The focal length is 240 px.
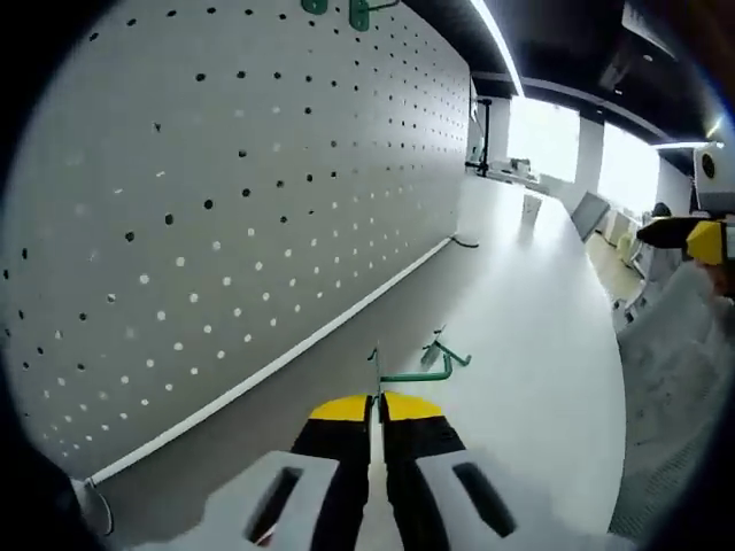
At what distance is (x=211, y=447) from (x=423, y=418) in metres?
0.17

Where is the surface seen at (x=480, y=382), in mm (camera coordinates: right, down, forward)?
(99, 93, 192)

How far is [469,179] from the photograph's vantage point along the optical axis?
1.40 m

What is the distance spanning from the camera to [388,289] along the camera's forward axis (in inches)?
12.59

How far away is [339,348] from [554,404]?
22.1 centimetres

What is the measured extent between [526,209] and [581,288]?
441 mm

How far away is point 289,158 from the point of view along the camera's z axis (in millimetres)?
142

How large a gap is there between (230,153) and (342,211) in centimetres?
11.2

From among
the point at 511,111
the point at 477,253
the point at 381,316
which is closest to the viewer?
the point at 381,316

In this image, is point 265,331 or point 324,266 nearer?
point 265,331

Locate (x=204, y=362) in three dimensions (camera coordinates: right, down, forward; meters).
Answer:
(-0.120, 0.059, 0.138)

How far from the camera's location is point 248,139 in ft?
0.37

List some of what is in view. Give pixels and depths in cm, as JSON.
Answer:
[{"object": "pegboard", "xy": [230, 207], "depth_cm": 12.3}, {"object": "green hook", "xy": [431, 362], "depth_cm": 21.6}, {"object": "plain white table", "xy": [528, 333], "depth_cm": 24.4}]

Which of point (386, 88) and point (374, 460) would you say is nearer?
point (374, 460)

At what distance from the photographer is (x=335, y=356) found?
0.22m

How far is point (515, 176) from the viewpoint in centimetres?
289.0

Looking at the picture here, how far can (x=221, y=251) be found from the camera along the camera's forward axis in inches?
5.06

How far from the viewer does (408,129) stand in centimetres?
23.1
